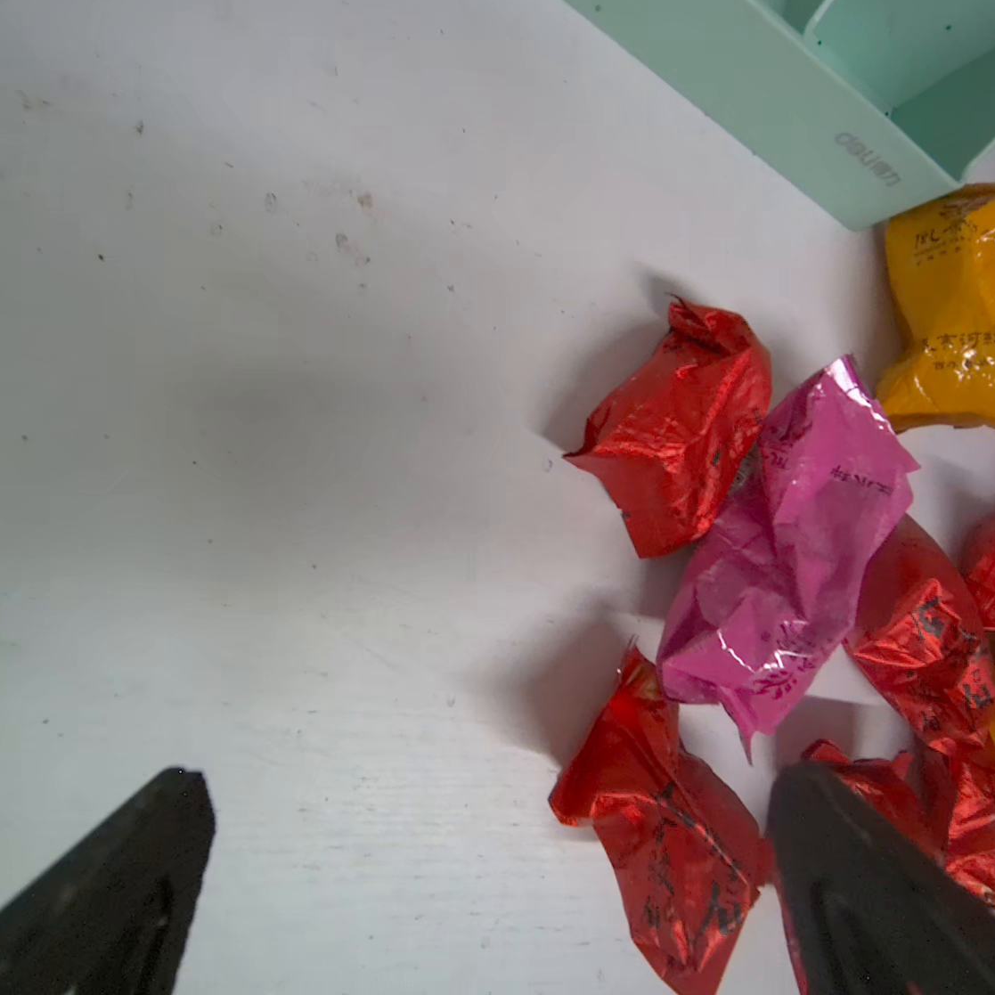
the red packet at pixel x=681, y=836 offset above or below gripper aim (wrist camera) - Down by 81 millimetres
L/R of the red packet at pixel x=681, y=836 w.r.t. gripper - Right
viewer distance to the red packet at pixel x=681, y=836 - 172 millimetres
